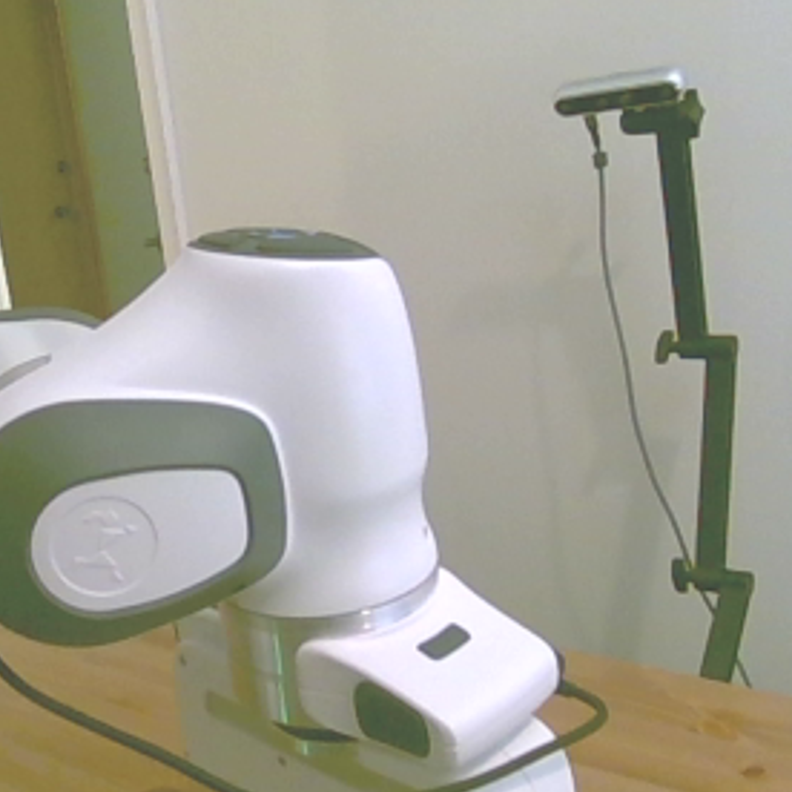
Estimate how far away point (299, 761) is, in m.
0.462
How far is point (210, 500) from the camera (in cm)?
35.7
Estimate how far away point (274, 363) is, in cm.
37.0
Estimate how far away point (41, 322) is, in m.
0.462
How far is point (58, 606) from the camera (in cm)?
35.4
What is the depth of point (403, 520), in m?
0.402
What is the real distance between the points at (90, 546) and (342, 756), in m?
0.156
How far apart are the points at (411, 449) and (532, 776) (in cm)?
11.9
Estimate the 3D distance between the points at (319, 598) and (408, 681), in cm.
4.2
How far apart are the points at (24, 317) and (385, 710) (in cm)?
22.0
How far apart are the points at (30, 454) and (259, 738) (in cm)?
19.6
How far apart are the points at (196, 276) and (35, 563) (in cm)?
10.8
